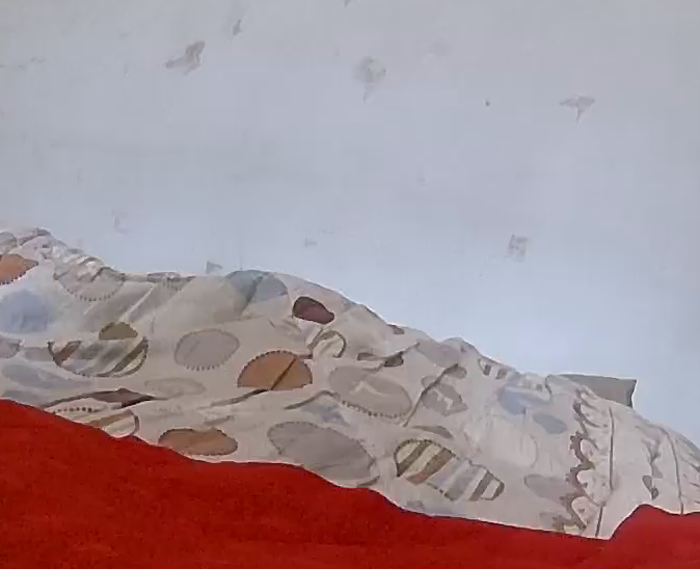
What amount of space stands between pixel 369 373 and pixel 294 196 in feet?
3.28

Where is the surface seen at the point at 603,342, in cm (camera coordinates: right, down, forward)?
(50.9, 10.2, 150.5)

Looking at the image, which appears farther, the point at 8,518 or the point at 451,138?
the point at 451,138

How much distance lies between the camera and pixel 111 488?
0.799 feet

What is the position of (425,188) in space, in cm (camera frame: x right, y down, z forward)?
(15.2, -19.9, 158.4)

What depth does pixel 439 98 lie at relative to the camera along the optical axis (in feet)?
5.24

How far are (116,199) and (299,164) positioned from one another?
0.41 metres

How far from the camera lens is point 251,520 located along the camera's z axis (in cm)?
24.5

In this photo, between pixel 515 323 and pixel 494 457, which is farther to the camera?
pixel 515 323

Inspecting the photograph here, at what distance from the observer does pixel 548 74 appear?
61.89 inches

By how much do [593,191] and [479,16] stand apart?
0.45 m

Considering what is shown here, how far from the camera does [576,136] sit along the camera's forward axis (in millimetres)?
1552

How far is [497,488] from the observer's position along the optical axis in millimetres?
510

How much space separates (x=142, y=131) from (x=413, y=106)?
23.27 inches

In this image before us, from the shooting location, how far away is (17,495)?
0.22 metres

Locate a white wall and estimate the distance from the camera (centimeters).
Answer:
(386, 105), 161.0 centimeters

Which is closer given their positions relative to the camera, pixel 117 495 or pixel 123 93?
pixel 117 495

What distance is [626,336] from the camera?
1.50 meters
